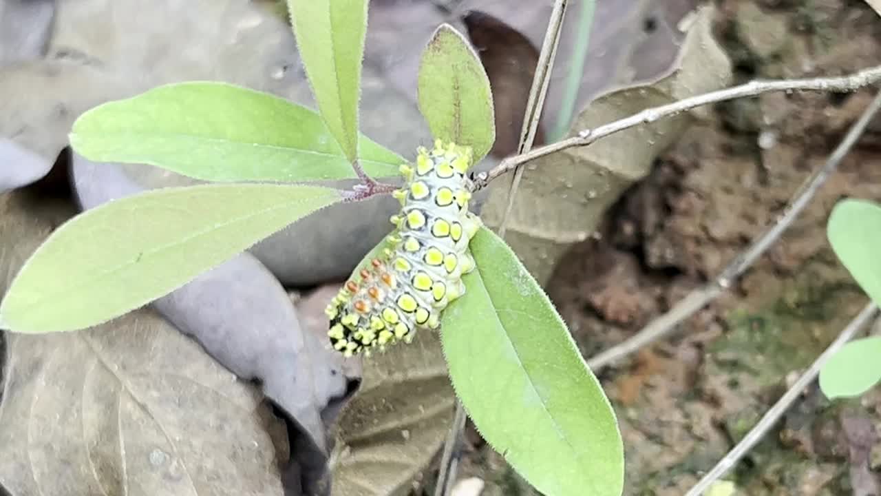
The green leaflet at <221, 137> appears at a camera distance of 19 cm.
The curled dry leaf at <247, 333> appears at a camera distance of 21 cm.
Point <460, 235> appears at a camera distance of 19 cm.
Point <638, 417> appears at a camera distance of 22 cm.
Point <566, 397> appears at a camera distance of 18 cm.
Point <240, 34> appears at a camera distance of 23 cm.
